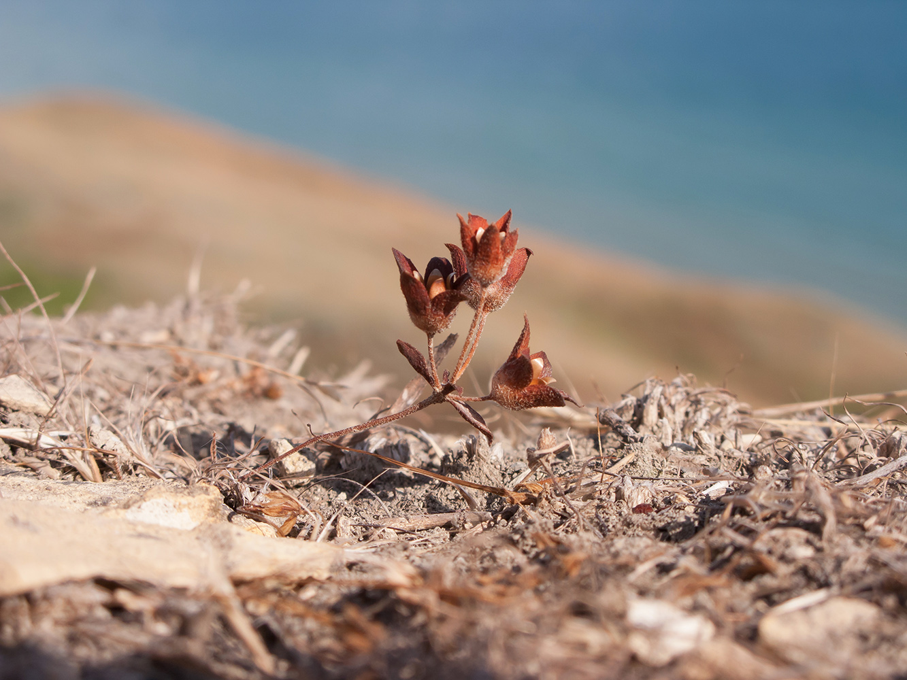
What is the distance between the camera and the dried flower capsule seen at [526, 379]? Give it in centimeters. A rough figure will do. Around 11 cm.
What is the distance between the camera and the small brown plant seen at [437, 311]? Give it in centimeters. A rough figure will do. Around 11 cm.
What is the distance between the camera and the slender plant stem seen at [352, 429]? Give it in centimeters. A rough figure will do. Around 12 cm.
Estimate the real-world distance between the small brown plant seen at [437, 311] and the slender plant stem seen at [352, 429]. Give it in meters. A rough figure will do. 0.02 m or so.
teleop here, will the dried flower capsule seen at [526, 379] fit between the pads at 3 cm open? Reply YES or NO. YES
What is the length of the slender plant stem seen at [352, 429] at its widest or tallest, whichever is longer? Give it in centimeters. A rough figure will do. 3 cm end to end.
